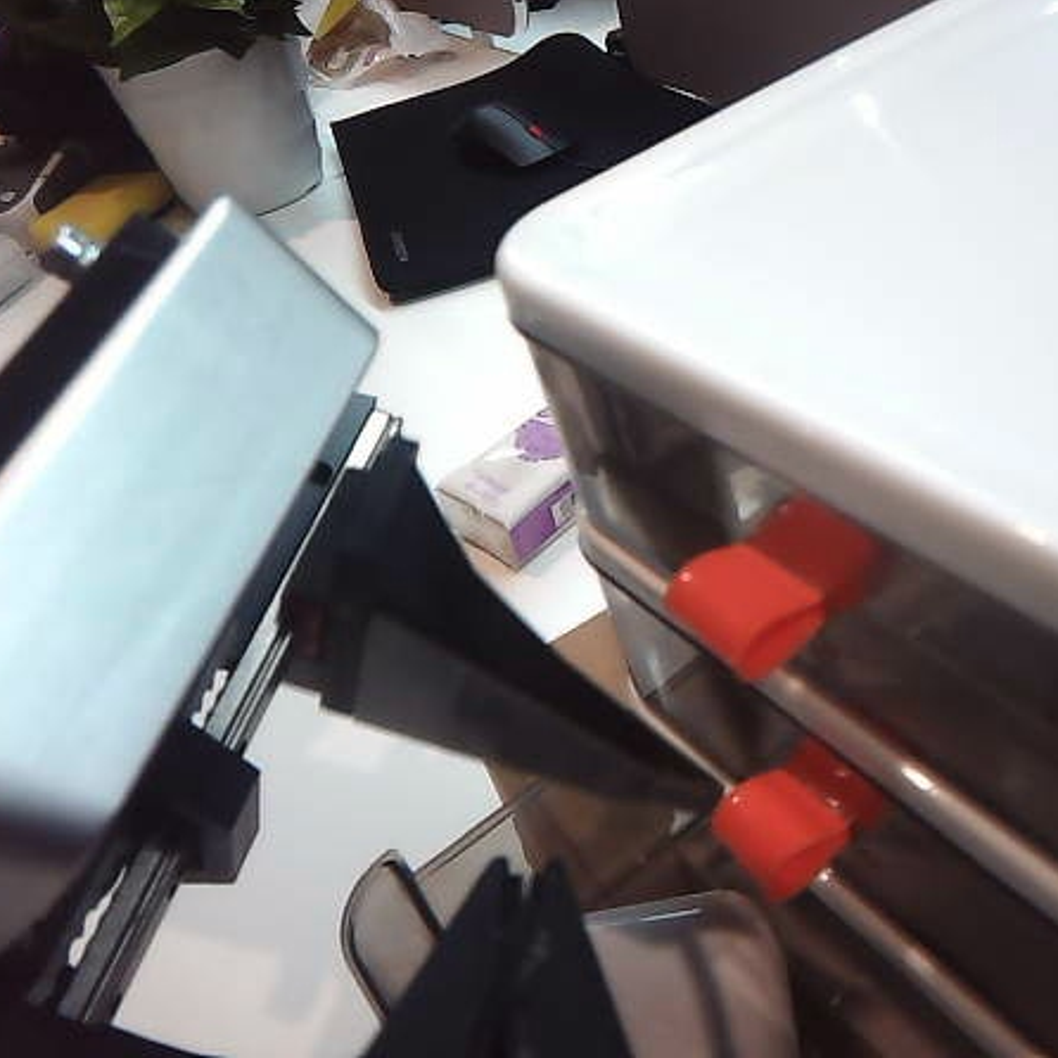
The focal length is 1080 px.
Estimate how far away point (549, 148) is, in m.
0.81
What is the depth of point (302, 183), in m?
0.92
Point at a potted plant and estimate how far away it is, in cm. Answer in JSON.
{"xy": [176, 3], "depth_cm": 75.7}
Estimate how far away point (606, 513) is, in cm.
18.3
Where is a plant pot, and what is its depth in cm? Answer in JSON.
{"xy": [224, 122], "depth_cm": 84.8}
